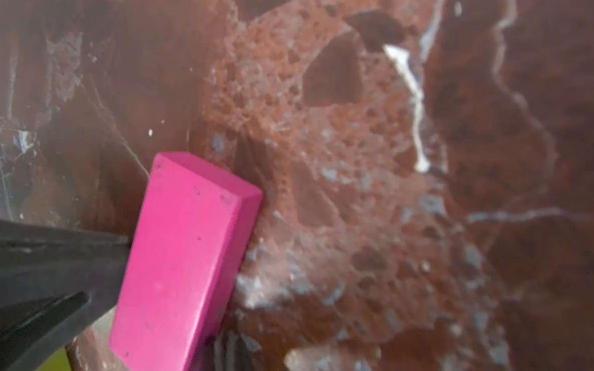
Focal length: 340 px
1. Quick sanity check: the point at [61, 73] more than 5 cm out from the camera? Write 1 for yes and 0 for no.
1
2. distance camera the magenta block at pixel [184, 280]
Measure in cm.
~8.5 cm
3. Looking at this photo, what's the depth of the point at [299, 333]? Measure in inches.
~3.7 in
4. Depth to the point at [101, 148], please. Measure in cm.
~11.2 cm
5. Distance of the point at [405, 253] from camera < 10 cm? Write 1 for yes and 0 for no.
1
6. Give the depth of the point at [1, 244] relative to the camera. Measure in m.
~0.076 m
